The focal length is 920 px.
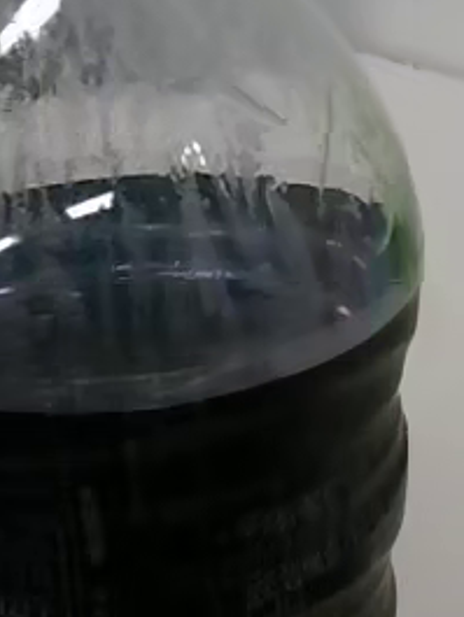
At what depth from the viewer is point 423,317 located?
36.9 centimetres

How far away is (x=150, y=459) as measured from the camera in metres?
0.082

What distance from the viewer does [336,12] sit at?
0.911 m

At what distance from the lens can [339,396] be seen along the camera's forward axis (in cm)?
8.9

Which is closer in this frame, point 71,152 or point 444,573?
point 71,152

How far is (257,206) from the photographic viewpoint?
85 mm

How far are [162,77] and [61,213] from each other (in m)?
0.015

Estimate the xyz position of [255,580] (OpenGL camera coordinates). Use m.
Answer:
(0.002, -0.028, -0.091)

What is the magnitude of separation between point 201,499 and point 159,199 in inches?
1.09

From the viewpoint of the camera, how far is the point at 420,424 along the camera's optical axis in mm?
296

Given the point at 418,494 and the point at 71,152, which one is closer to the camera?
the point at 71,152

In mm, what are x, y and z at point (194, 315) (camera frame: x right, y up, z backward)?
(-3, -1, -81)

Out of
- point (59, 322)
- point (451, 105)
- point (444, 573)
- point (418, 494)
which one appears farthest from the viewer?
point (451, 105)

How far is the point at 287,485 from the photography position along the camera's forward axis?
0.292 feet

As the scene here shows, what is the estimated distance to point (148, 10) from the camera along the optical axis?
8.4 cm

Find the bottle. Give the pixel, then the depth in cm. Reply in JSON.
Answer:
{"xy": [124, 455], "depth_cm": 8.1}

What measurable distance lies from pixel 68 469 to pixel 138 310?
1.6 centimetres
